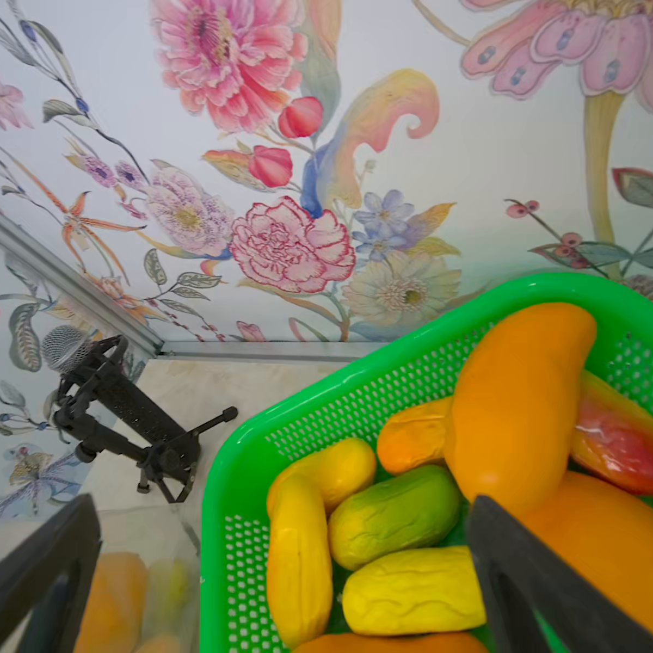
**If the gripper moves left in the camera's view, relative to the orange mango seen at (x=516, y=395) is it heading toward it or away from it?**
away from it

**If this photo were rotated 180 degrees, would the orange mango end up right of centre?**
no

